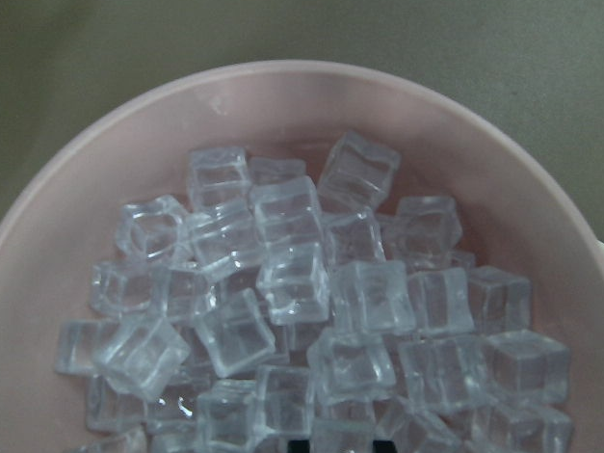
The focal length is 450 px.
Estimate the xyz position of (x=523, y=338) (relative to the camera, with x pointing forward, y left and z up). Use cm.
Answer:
(15.3, -7.6, -3.9)

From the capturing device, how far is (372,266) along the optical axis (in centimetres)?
15.8

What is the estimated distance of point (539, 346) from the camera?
14.8cm

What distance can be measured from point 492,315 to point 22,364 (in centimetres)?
16.4

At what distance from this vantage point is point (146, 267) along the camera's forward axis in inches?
6.78

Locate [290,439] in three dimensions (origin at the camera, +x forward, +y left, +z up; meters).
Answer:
(0.158, 0.004, -0.075)

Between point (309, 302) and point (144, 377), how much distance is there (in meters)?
0.06

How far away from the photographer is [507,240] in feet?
0.52

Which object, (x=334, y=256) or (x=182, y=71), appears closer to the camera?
(x=334, y=256)

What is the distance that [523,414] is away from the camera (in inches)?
5.66

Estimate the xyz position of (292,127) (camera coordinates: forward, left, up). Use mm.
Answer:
(166, 4, 37)

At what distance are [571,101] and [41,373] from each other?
271 mm

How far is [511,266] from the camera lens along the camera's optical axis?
16.2 cm

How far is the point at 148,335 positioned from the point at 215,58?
15.4 centimetres

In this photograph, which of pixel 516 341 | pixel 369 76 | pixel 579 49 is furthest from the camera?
pixel 579 49

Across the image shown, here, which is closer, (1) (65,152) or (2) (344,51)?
(1) (65,152)

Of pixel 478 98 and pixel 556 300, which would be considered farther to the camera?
pixel 478 98

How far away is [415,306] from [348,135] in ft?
0.22

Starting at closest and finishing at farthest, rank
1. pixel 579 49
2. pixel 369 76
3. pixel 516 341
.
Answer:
pixel 369 76, pixel 516 341, pixel 579 49

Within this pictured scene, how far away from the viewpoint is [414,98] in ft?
0.44

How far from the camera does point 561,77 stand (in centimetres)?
23.2

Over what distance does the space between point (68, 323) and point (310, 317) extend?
90 millimetres

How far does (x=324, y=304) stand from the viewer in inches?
6.26
